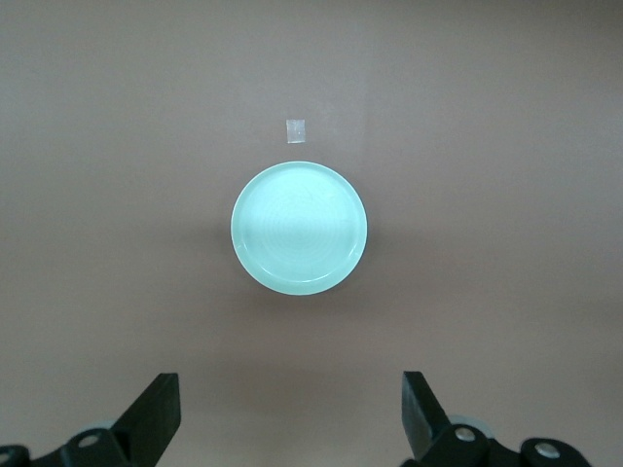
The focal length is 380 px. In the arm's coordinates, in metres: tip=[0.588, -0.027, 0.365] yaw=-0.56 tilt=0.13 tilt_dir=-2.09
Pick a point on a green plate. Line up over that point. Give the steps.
Green plate: at (299, 229)
Where the gripper would land: (305, 224)
Error right in the picture ≈ -0.009 m
Error up in the picture ≈ -0.007 m
Picture right, in the arm's axes = (cos(yaw), sin(yaw)) = (cos(-0.56), sin(-0.56)) = (0.847, -0.531)
Picture up, in the arm's axes = (-sin(yaw), cos(yaw)) = (0.531, 0.847)
Move = error right · picture right + error up · picture up = -0.009 · (0.847, -0.531) + (-0.007) · (0.531, 0.847) = (-0.011, -0.001) m
Target = tip + move = (0.588, -0.027) + (-0.011, -0.001) = (0.577, -0.028) m
Distance to move = √((-0.011)² + (-0.001)²) = 0.011 m
Lined up before the move (within 0.02 m)? 0.011 < 0.02, so yes
